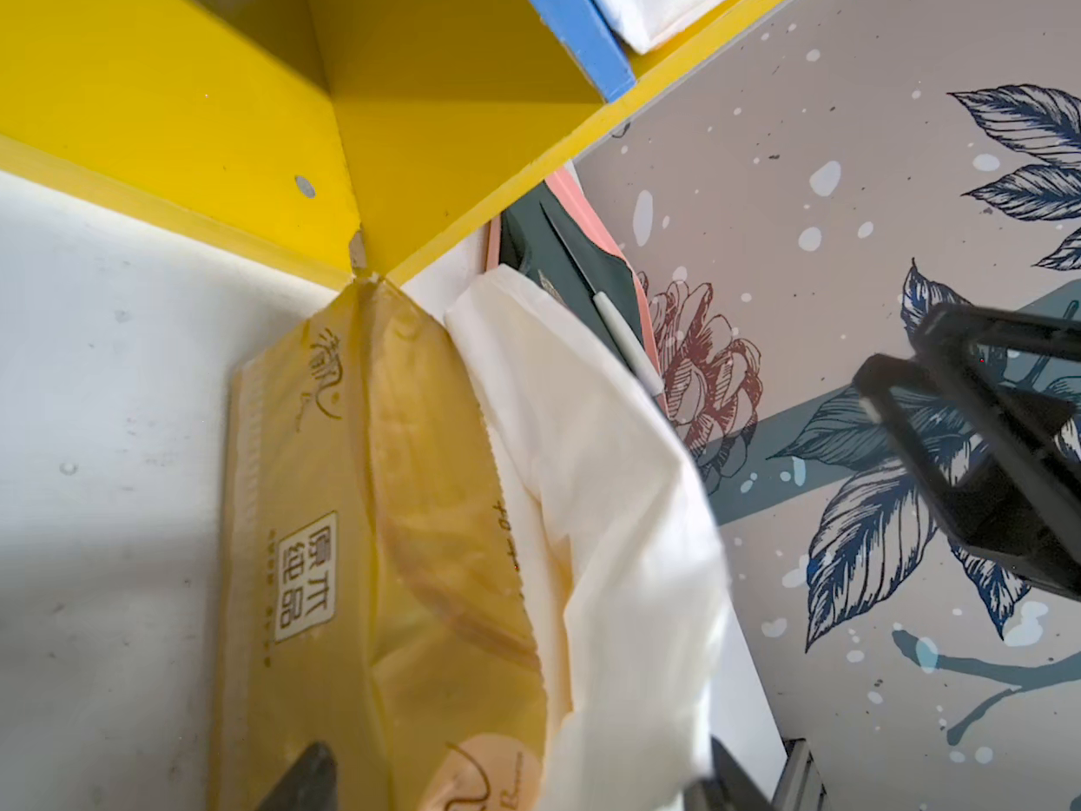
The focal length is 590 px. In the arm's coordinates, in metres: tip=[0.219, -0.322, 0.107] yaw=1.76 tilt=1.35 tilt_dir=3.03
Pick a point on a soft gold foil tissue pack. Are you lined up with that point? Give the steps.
Soft gold foil tissue pack: at (378, 649)
Going straight down, the gripper lands at: (404, 786)
Gap right in the picture ≈ -0.007 m
Gap up in the picture ≈ 0.023 m
Picture right, in the arm's axes = (cos(yaw), sin(yaw)) = (cos(1.76), sin(1.76)) = (-0.188, 0.982)
Picture up, in the arm's axes = (-sin(yaw), cos(yaw)) = (-0.982, -0.188)
Move = gap right · picture right + gap up · picture up = -0.007 · (-0.188, 0.982) + 0.023 · (-0.982, -0.188) = (-0.021, -0.011) m
New position = tip + move = (0.219, -0.322) + (-0.021, -0.011) = (0.198, -0.333) m
Distance to move = √((-0.021)² + (-0.011)²) = 0.024 m
Lined up (within 0.02 m)? 0.024 ≥ 0.02, so no
